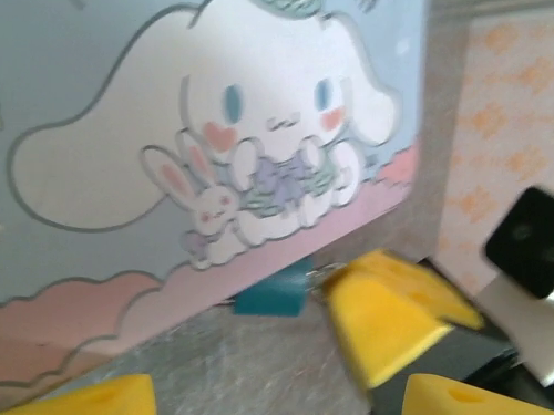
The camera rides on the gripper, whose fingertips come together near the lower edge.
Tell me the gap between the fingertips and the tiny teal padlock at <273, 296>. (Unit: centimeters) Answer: Approximately 5.2 cm.
